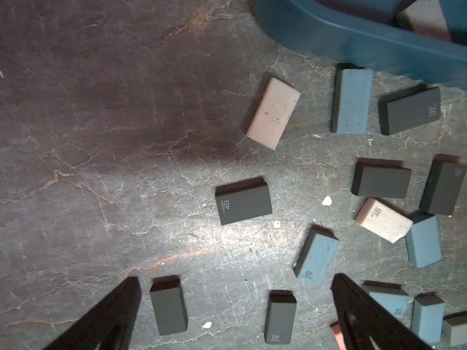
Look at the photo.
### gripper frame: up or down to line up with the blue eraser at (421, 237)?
down

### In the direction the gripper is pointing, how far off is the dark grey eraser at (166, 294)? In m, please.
0.046

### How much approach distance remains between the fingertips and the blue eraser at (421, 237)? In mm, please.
74

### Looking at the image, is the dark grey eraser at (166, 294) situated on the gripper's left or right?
left

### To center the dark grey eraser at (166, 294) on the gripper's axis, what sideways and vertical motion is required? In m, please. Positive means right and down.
[-0.060, +0.077]

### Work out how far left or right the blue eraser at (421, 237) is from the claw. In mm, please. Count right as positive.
+171

